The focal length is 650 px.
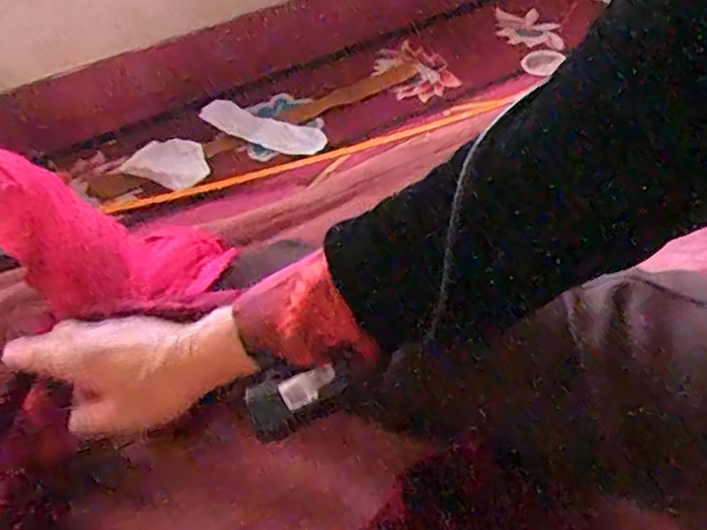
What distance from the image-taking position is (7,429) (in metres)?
0.47

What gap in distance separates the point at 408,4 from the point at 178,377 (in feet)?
2.61

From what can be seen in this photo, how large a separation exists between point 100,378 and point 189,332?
0.218 ft

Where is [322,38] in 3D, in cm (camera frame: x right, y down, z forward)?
(-4.5, -33.6, 97.7)

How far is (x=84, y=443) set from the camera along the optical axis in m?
0.46

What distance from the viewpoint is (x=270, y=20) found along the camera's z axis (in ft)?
2.93

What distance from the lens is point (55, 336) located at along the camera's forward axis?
18.51 inches

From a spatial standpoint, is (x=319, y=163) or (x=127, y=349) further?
(x=319, y=163)

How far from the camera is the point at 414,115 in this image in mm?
939

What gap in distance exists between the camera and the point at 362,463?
0.45 m

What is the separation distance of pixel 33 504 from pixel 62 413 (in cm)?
6.2

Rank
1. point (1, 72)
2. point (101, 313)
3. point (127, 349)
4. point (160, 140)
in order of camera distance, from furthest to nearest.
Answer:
point (1, 72) > point (160, 140) > point (101, 313) > point (127, 349)

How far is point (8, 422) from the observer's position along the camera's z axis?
1.548 feet

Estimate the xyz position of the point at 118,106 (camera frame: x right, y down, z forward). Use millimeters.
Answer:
(-306, -208, 878)

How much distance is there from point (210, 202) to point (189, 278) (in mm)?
248

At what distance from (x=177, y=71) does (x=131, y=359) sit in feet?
1.74

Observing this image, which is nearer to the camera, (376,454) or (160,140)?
(376,454)

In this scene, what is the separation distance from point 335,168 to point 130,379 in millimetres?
428

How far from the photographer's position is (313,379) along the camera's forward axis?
41.0cm

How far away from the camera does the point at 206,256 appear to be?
2.000ft

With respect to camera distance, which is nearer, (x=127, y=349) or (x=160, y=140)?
(x=127, y=349)

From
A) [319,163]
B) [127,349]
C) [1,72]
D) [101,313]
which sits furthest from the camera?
[1,72]

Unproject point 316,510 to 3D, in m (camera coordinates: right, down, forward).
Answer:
(-0.025, 0.168, 0.450)
